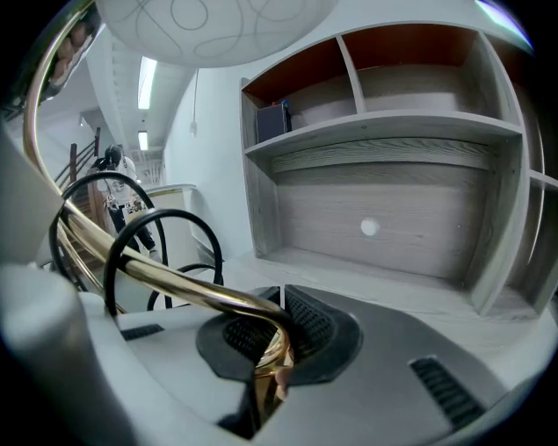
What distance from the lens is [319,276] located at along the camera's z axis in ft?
0.98

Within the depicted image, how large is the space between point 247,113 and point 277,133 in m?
0.13

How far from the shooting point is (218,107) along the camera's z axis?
0.63m

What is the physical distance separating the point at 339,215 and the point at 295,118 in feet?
1.03

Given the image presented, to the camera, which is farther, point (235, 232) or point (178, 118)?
point (178, 118)

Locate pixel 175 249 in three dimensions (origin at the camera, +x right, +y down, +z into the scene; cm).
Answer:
(-70.3, 18.2, 76.6)

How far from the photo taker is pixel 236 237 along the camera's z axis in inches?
31.46

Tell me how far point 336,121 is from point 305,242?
344mm

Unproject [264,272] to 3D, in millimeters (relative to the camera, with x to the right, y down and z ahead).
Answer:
(-37, 131, 338)

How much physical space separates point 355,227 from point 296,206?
7.38 inches

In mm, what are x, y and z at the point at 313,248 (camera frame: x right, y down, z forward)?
(110, 80, 414)

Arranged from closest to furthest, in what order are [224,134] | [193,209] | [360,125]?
[360,125] → [224,134] → [193,209]

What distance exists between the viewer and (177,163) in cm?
153.7

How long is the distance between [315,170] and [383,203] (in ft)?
0.64

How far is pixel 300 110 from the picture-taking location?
31.7cm

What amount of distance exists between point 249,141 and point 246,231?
470 mm

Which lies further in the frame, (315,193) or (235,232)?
(235,232)

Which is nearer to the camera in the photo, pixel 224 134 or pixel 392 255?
pixel 392 255

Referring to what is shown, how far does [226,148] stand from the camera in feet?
2.16

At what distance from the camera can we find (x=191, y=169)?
44.67 inches

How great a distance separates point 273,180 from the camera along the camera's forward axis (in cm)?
43.0

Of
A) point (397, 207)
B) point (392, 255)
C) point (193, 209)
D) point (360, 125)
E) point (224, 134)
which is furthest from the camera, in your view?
point (193, 209)

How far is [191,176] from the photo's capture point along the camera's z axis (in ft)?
3.84
